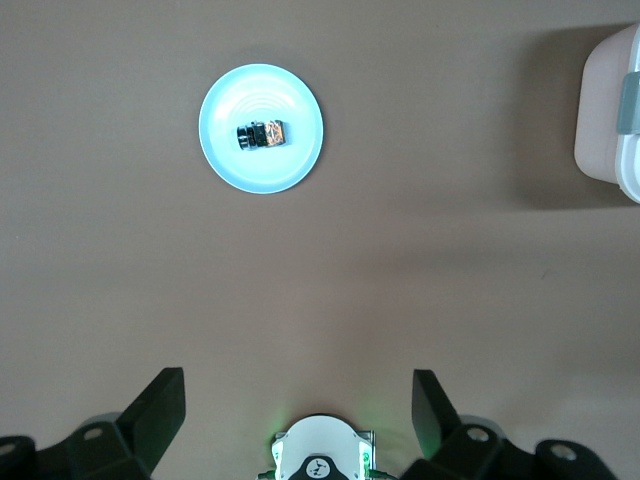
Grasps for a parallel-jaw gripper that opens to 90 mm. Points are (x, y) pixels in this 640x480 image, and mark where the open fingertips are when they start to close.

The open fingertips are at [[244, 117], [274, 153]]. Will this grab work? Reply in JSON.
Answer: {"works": true}

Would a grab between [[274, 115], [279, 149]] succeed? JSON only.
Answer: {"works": true}

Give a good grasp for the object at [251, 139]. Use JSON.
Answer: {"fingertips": [[258, 113], [264, 153]]}

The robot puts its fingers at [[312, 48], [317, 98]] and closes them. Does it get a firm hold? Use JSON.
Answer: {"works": false, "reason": "finger_hits_object"}

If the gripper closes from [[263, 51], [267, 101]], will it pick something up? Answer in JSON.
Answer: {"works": true}

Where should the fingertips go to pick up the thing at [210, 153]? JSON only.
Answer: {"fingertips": [[263, 57], [263, 94]]}

